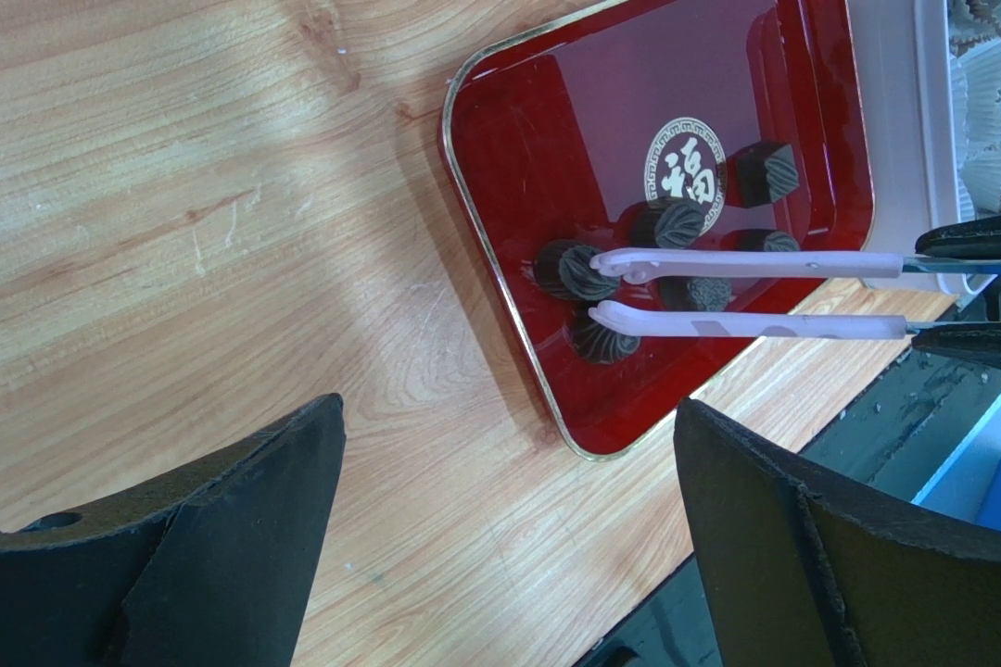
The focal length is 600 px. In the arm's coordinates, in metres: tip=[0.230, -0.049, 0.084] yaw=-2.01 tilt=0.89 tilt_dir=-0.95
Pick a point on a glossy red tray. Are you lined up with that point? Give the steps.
Glossy red tray: at (566, 100)
Where the gripper would land if it went straight down: (395, 366)
Offset right in the image ≈ 0.070 m
Offset up in the image ≈ 0.102 m
Image right, in the arm's axes = (cos(yaw), sin(yaw)) = (cos(-2.01), sin(-2.01)) = (-0.425, -0.905)
Image up, in the arm's axes = (-sin(yaw), cos(yaw)) = (0.905, -0.425)
Move = offset right × image right + offset up × image up = 0.070 × (-0.425, -0.905) + 0.102 × (0.905, -0.425) = (0.063, -0.107) m
Target = tip + move = (0.230, -0.049) + (0.063, -0.107) = (0.293, -0.156) m
Length of the move = √(0.063² + (-0.107)²) = 0.124 m
Lined up (within 0.02 m)? 0.124 ≥ 0.02, so no
